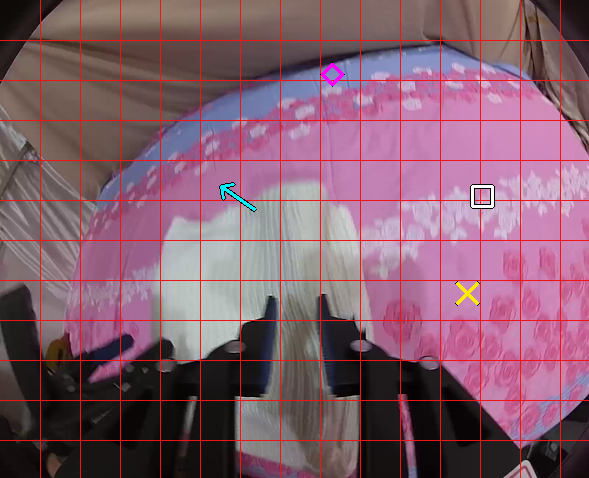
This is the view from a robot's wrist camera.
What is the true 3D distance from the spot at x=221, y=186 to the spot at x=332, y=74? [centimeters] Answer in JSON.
{"value_cm": 30.9}
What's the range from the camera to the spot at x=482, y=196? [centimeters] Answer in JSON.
{"value_cm": 17.8}
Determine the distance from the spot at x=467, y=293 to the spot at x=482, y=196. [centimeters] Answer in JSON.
{"value_cm": 10.9}
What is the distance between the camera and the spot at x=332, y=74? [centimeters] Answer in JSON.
{"value_cm": 35.0}
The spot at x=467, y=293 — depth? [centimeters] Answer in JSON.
{"value_cm": 15.6}
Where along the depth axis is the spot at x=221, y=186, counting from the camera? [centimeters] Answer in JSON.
{"value_cm": 31.7}
